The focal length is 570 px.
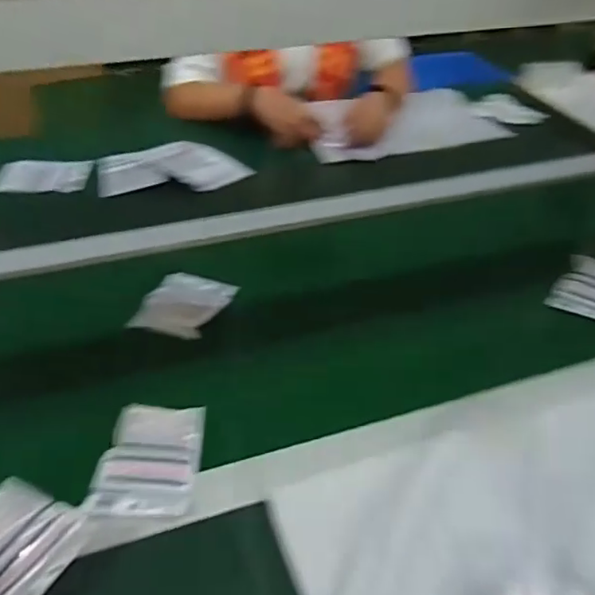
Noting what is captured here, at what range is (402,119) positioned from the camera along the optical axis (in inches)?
48.82

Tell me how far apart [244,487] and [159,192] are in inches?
23.61

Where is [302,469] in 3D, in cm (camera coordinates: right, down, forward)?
(0.5, 18.1, 59.4)

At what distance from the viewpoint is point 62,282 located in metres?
0.79

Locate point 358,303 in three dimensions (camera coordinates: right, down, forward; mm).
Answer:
(86, 8, 818)

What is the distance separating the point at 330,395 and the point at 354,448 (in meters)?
0.20

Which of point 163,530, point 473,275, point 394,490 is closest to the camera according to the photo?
point 163,530

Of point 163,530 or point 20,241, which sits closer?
point 163,530

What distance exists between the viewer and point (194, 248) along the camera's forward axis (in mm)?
852

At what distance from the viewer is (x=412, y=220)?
0.78 m

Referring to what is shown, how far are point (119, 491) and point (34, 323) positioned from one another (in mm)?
336

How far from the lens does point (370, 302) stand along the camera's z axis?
809mm

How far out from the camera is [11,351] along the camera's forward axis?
0.77 meters

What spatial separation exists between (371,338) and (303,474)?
0.27 meters

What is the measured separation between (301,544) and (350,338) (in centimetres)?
35.1

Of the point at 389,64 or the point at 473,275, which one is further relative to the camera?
the point at 389,64

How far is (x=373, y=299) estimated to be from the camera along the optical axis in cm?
80.8

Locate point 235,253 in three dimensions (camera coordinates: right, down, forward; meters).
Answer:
(-0.093, -0.065, 0.856)

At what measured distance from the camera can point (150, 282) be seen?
840mm

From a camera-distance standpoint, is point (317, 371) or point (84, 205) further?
point (84, 205)

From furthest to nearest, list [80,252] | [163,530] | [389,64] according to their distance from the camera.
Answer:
[389,64] > [80,252] > [163,530]

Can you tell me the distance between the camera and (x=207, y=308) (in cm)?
77.2

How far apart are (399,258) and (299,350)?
7.82 inches
